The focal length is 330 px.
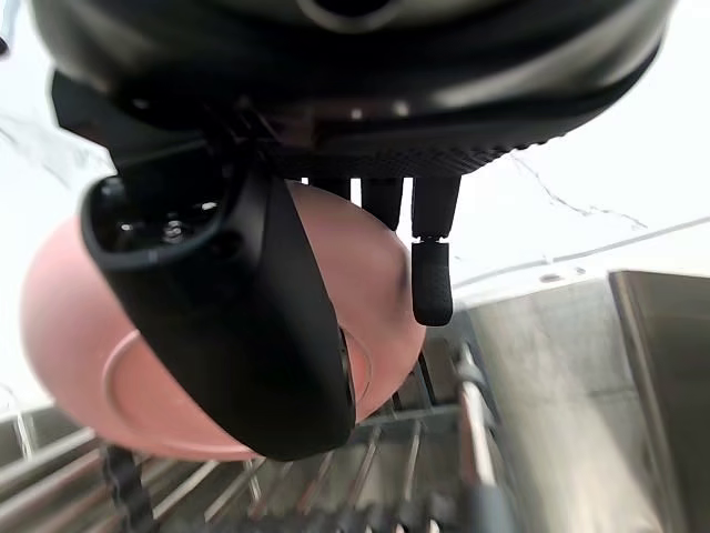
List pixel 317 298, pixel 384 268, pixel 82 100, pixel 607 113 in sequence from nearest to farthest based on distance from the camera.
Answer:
1. pixel 82 100
2. pixel 317 298
3. pixel 384 268
4. pixel 607 113

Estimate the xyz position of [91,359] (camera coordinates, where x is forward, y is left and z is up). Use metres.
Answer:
(0.095, 0.076, -0.025)

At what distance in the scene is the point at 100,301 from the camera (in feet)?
0.289

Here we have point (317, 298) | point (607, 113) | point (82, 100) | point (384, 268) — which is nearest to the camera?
point (82, 100)

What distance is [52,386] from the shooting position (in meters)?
0.098

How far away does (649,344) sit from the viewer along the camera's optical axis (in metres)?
0.164

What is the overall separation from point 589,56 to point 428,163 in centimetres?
3.4

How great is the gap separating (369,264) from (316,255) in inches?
0.73

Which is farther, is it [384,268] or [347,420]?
[384,268]

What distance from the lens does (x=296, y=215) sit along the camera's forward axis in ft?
0.223

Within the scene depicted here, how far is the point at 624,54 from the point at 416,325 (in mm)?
102

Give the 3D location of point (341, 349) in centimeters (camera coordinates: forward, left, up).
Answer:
(8.3, 0.5, -1.9)

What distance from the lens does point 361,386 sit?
0.421 ft

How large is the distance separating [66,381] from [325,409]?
8.2cm

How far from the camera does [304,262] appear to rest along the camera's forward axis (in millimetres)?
65

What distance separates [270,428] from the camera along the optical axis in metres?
0.071

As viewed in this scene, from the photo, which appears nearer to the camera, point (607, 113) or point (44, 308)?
point (44, 308)

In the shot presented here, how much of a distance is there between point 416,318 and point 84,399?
0.108 metres

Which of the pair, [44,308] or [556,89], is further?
[44,308]

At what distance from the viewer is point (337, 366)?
7.4cm

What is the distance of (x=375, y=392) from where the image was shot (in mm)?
133

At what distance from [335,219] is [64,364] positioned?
0.087 meters

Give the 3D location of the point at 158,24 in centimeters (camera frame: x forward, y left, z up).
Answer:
(3.9, 2.4, 2.9)
